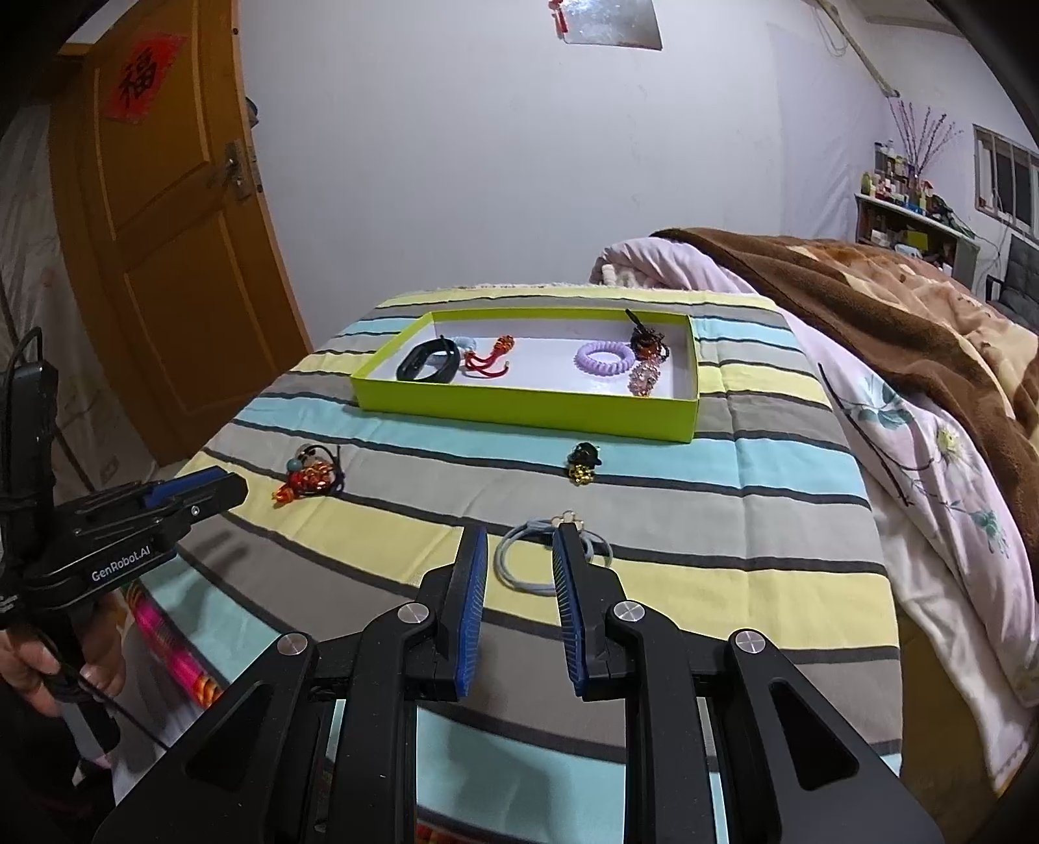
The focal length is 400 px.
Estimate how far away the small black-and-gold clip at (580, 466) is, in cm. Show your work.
True size ~ 2.7 cm
Edges: (572, 483), (592, 444)
Size in pixels = sqrt((592 - 572)**2 + (483 - 444)**2) = 44 px
Depth = focal length * true size / size in pixels = 400 * 2.7 / 44 = 24.5 cm
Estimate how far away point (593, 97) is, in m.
1.000
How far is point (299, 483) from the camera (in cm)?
26.4
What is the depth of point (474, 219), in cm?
124.0
